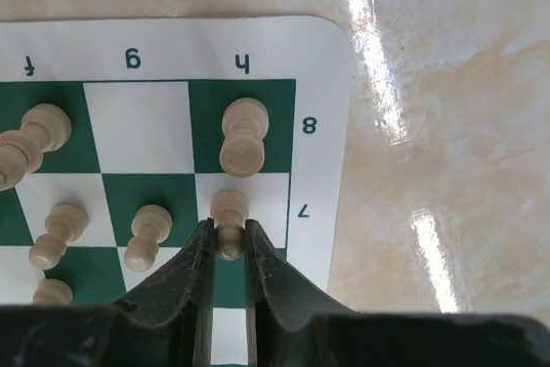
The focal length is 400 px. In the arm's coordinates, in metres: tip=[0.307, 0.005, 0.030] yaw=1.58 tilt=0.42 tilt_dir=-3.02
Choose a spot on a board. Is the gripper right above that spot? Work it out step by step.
Board: pixel (144, 88)
Going straight down, the gripper lands at: (231, 229)
Offset right in the picture ≈ -0.031 m
Offset up in the picture ≈ 0.048 m
Picture right, in the arm's axes = (cos(yaw), sin(yaw)) = (cos(1.58), sin(1.58)) = (-0.009, 1.000)
Picture up, in the arm's axes = (-sin(yaw), cos(yaw)) = (-1.000, -0.009)
Move = offset right × picture right + offset up × picture up = -0.031 × (-0.009, 1.000) + 0.048 × (-1.000, -0.009) = (-0.048, -0.031) m
Target = tip + move = (0.307, 0.005) + (-0.048, -0.031) = (0.259, -0.026) m
Distance to move = √((-0.048)² + (-0.031)²) = 0.057 m
Lined up (within 0.02 m)? 0.057 ≥ 0.02, so no
